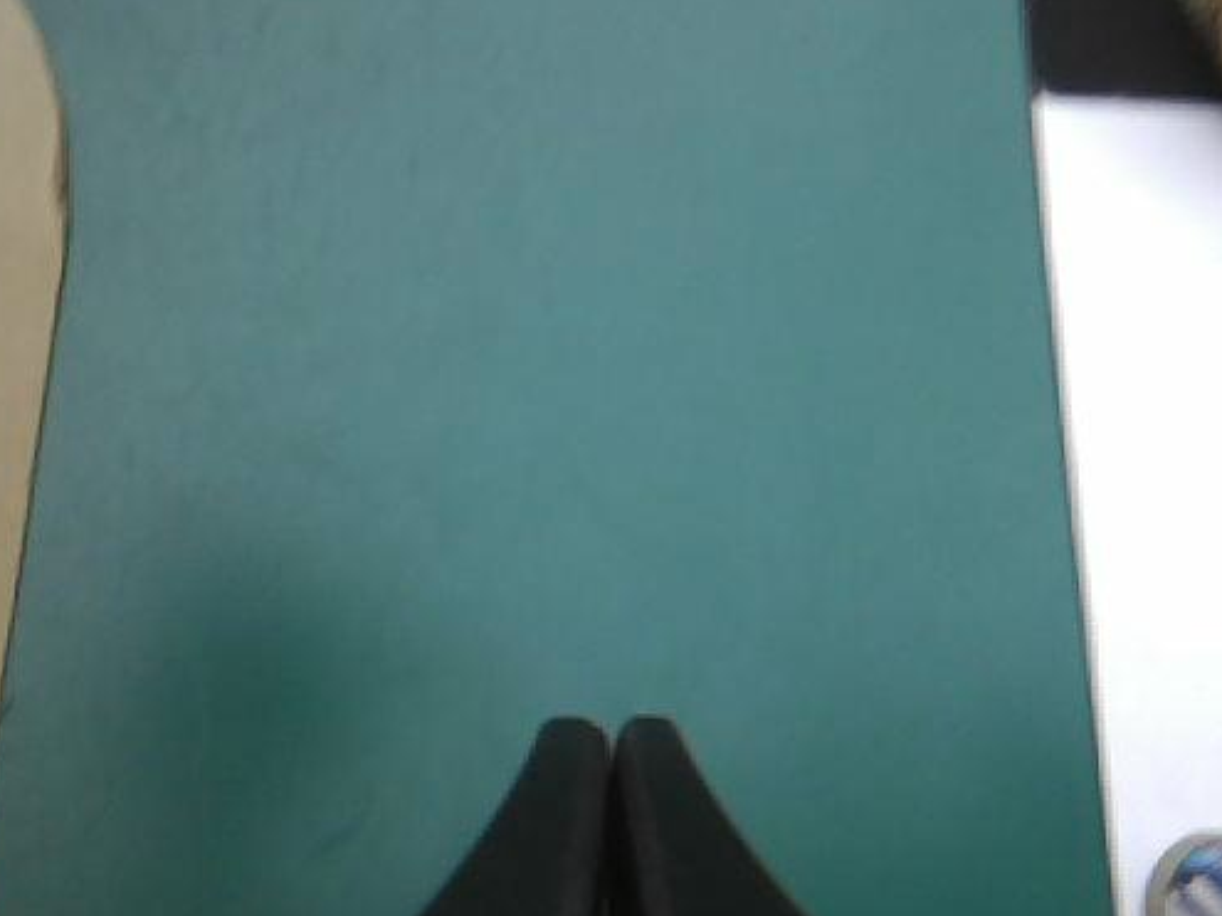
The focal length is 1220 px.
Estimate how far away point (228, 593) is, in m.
0.32
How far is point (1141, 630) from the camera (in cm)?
41.2
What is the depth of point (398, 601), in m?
0.33
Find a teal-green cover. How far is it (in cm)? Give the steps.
Location: (551, 339)
Edges: (28, 543), (1070, 543)
Apparent size = 1070 - 28 = 1042 px
Physical size ≈ 31.2 cm
Distance = focal length × physical size / apparent size = 1220 × 31.2 / 1042 = 36.5 cm
